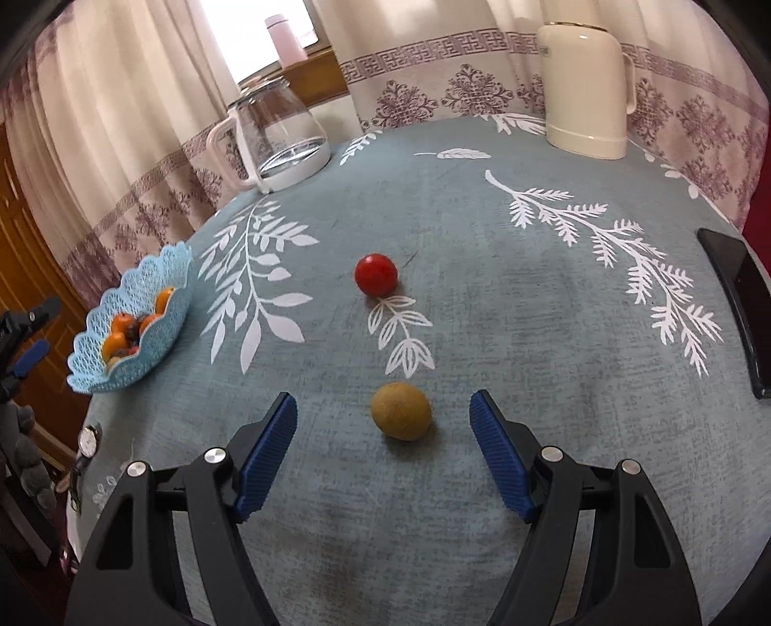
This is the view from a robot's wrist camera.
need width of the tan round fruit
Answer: Approximately 2.9cm.
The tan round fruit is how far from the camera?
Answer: Approximately 12.4cm.
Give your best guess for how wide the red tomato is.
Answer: Approximately 2.9cm.
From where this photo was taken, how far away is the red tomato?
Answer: Approximately 19.3cm.
